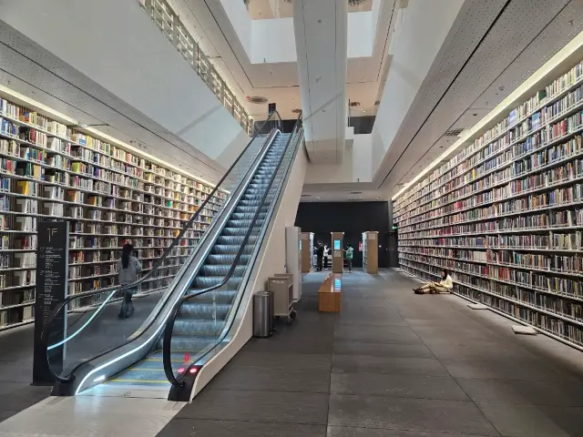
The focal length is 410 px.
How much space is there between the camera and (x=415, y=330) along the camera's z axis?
6496mm

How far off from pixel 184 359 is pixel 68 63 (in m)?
4.18

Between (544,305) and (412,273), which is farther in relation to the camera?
(412,273)

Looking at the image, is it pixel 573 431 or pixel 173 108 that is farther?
pixel 173 108

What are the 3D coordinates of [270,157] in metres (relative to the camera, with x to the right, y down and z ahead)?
(-0.64, -1.81, 12.23)

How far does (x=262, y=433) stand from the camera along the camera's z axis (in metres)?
2.99

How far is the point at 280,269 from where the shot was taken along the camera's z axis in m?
8.12

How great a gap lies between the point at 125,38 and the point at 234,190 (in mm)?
3747

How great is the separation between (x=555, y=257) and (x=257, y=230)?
183 inches

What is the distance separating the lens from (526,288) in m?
6.61

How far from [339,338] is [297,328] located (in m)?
0.91

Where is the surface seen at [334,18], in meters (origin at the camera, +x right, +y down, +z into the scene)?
(0.69, -3.18, 6.51)

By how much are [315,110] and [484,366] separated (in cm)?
767

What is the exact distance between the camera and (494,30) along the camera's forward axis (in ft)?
15.8

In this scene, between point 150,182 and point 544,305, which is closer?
point 544,305

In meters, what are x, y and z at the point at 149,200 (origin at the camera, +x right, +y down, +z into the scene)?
(-3.80, -0.48, 10.98)

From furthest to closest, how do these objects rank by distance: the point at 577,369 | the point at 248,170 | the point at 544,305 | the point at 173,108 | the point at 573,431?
the point at 248,170
the point at 173,108
the point at 544,305
the point at 577,369
the point at 573,431

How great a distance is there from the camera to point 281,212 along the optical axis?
865 centimetres

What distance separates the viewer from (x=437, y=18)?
5570mm

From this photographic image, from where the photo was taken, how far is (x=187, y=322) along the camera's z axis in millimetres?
5586

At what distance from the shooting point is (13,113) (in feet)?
21.6

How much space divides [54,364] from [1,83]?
4386 millimetres

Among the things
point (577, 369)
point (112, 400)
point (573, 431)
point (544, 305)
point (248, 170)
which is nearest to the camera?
point (573, 431)
